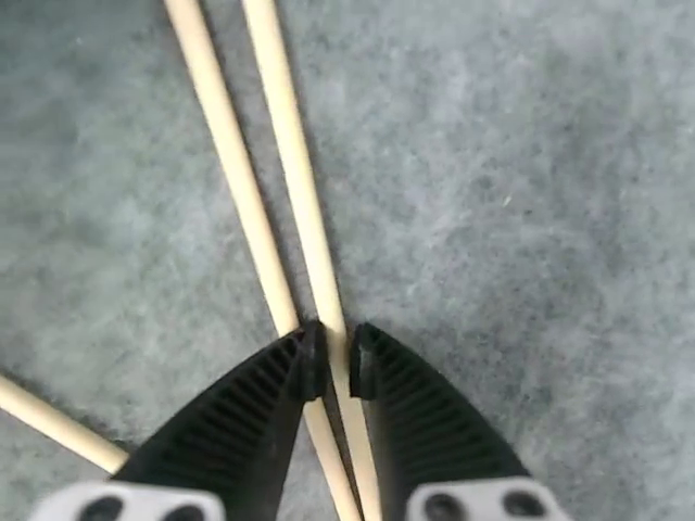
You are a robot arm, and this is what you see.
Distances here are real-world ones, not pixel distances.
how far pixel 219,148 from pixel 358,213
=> 3.4 centimeters
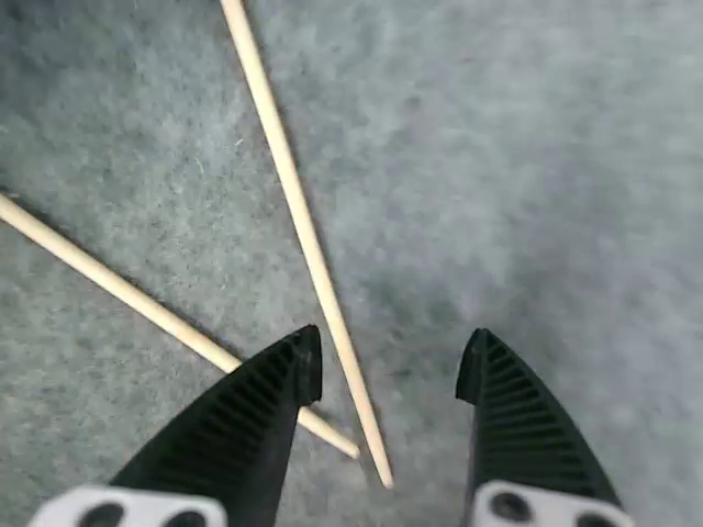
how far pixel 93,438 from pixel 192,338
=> 5.4 centimeters
